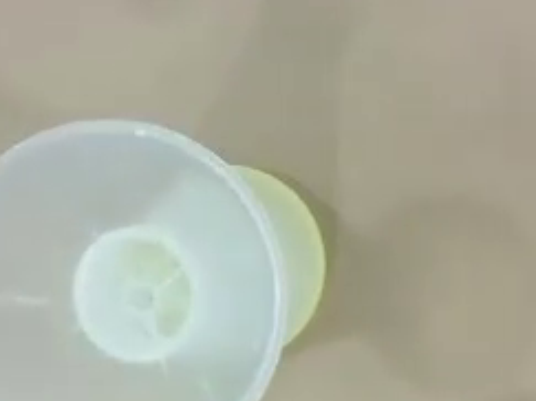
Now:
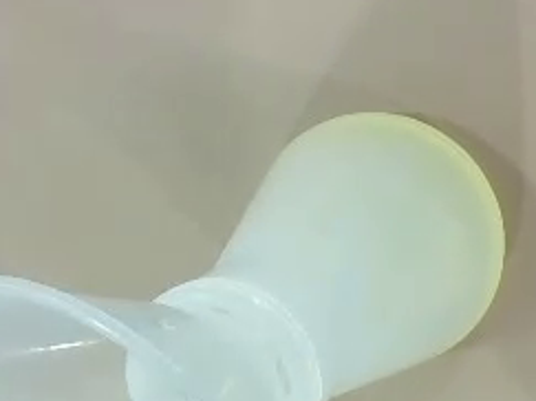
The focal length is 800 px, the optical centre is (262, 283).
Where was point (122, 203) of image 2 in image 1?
hidden
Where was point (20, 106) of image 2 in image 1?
out of view
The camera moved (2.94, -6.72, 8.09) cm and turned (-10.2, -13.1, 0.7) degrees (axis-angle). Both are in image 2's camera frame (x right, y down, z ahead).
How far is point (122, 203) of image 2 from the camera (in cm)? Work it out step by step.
In image 1: hidden, so can't triangulate
Depth by eye ≈ 37.4 cm
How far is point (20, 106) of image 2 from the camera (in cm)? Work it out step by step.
In image 1: out of view, so can't triangulate
Depth by eye ≈ 38.2 cm
